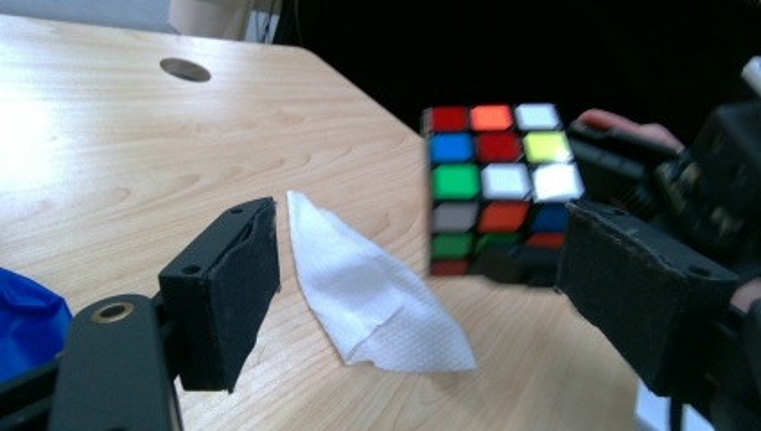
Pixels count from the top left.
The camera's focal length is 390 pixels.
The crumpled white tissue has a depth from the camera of 28.2 cm.
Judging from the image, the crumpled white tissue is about 16.4 cm long.
